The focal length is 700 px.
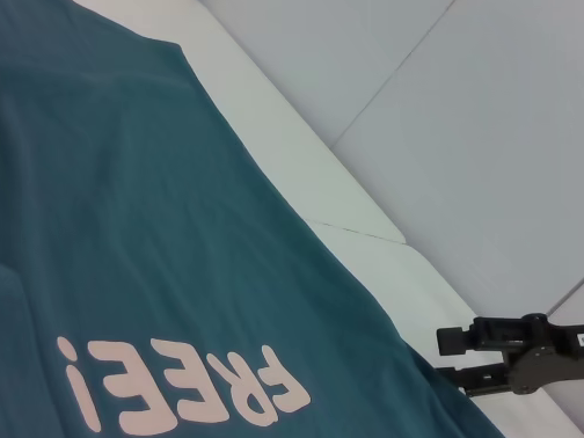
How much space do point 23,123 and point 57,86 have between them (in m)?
0.07

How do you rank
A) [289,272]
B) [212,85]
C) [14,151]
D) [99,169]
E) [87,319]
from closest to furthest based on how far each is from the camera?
[87,319]
[14,151]
[99,169]
[289,272]
[212,85]

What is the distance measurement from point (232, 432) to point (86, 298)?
101 millimetres

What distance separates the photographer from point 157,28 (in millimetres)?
873

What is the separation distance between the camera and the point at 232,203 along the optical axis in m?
0.60

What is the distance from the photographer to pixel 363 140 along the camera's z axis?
100.0 centimetres

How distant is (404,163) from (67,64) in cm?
51.2

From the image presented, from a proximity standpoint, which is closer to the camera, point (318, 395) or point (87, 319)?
point (87, 319)

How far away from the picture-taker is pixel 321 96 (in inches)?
41.19

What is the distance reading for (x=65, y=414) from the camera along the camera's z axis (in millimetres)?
292

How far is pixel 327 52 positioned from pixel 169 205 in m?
0.60

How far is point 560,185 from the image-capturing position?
2.736 ft

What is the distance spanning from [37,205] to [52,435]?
151mm

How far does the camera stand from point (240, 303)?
0.47 m

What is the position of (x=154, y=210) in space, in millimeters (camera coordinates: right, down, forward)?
(-95, -6, 490)

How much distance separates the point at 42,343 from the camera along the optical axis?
1.017 ft

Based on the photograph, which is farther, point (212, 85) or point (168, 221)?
point (212, 85)

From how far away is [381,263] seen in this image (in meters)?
0.77

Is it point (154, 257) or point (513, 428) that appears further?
point (513, 428)

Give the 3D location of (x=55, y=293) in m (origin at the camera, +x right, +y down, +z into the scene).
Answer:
(-0.115, 0.036, 0.350)

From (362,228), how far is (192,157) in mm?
275

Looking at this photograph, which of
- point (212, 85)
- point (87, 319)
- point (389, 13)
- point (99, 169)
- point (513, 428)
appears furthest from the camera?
point (389, 13)

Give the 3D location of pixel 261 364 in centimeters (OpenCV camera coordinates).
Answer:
(-1.9, 8.8, 43.2)
